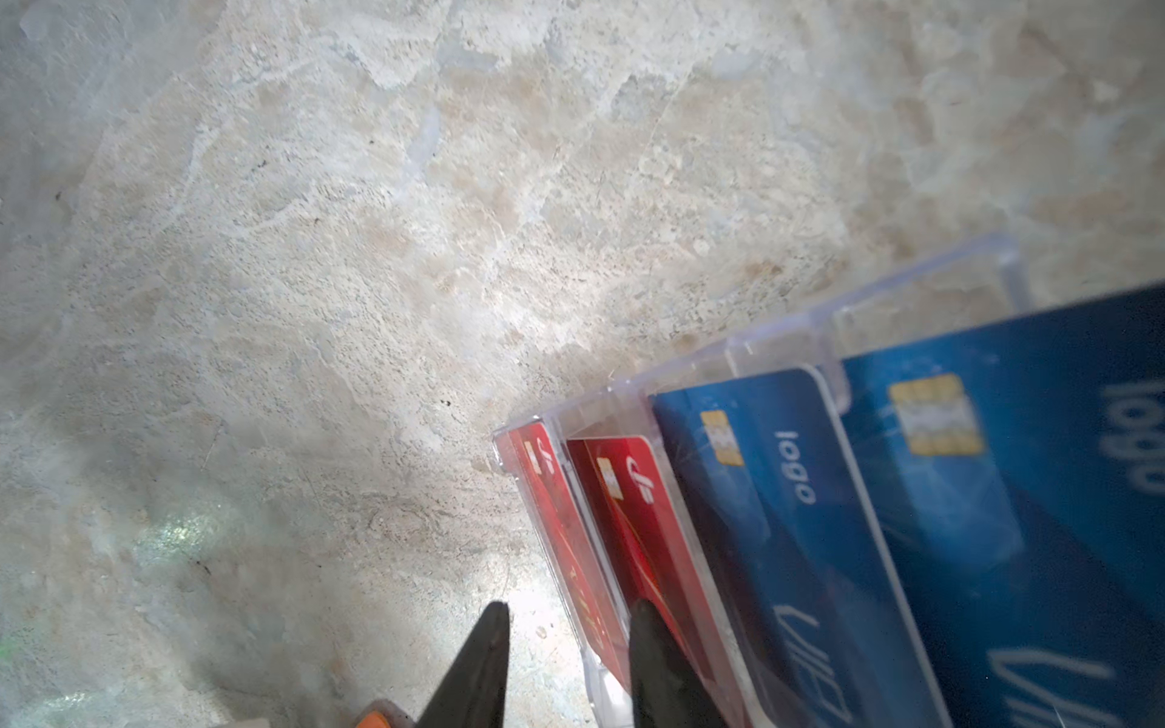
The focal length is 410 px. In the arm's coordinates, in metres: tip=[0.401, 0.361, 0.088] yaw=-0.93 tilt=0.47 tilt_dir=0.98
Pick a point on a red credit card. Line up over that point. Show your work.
Red credit card: pixel (588, 582)
Where the gripper would land: (576, 560)
Error right in the image: about 0.003 m
Error up in the image: about -0.007 m
Image right, in the arm's axes = (cos(yaw), sin(yaw)) = (cos(-0.93), sin(-0.93)) = (0.598, -0.802)
Image up, in the arm's axes = (-sin(yaw), cos(yaw)) = (0.802, 0.598)
Move = error right * image right + error up * image up = 0.003 * (0.598, -0.802) + (-0.007) * (0.802, 0.598) = (-0.004, -0.007) m
New position = tip + move = (0.401, 0.361) + (-0.004, -0.007) = (0.397, 0.354) m
Length of the move = sqrt((-0.004)^2 + (-0.007)^2) = 0.008 m
Already lined up (within 0.02 m)? 0.008 < 0.02, so yes
